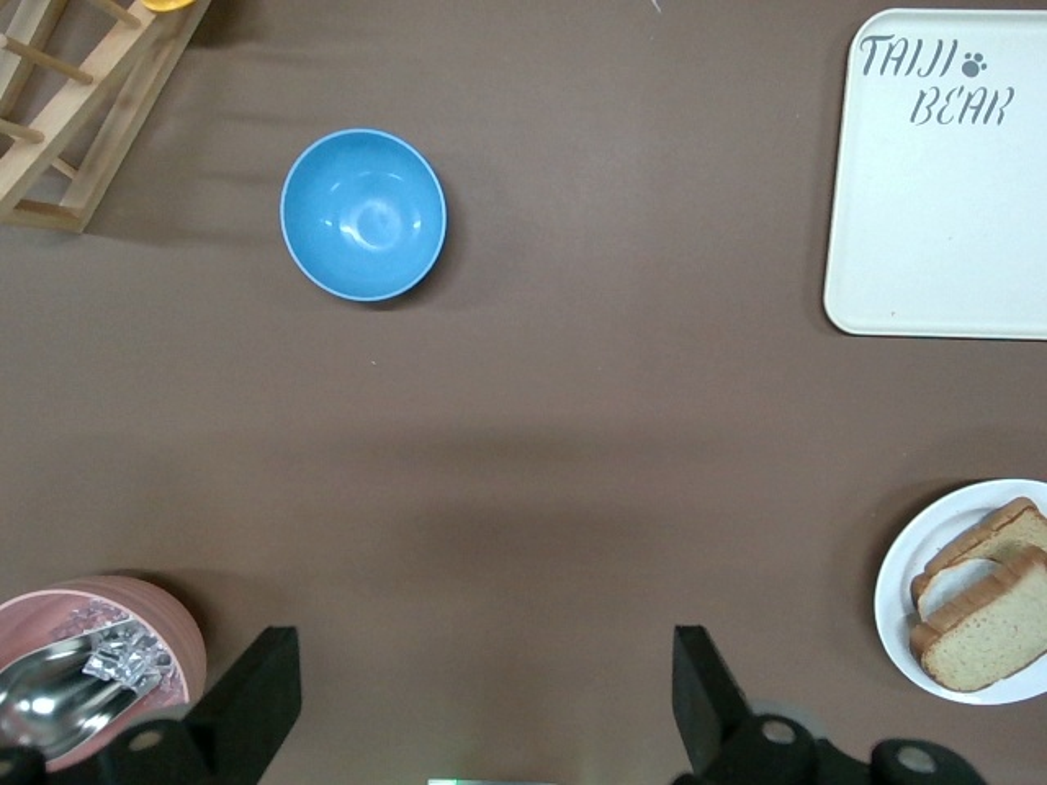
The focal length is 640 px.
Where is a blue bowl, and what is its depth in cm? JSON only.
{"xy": [362, 200], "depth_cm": 54.3}
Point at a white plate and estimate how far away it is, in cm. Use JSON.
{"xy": [966, 507], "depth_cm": 57.1}
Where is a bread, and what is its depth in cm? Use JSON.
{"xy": [984, 636], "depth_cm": 55.6}
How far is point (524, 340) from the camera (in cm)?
57.4
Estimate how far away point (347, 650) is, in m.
0.627
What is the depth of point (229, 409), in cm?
58.9
